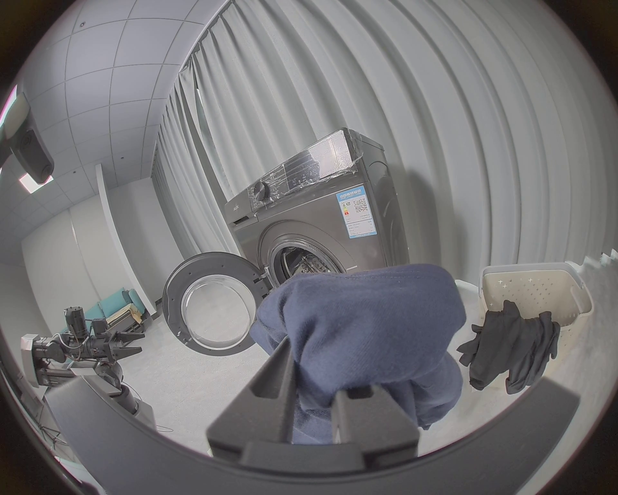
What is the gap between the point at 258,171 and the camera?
3.933 ft

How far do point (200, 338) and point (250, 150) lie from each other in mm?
1271

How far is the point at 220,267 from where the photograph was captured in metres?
0.594

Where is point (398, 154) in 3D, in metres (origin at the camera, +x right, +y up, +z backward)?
(0.454, 0.475, -0.732)

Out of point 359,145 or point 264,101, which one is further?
point 264,101

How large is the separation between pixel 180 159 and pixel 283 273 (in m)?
2.106

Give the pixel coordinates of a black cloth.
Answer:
(511,345)

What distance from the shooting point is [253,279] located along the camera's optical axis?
0.651 m

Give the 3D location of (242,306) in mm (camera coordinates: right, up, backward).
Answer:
(-273, -243, -630)

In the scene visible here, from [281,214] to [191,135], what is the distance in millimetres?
1723

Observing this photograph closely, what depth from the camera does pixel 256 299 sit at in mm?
661

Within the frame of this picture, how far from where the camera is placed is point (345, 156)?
31.3 cm

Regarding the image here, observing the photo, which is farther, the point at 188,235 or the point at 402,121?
the point at 188,235

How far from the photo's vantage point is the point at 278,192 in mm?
452

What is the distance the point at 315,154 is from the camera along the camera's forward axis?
353 millimetres

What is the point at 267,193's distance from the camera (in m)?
0.475

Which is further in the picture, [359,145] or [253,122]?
[253,122]

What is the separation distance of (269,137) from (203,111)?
1013mm
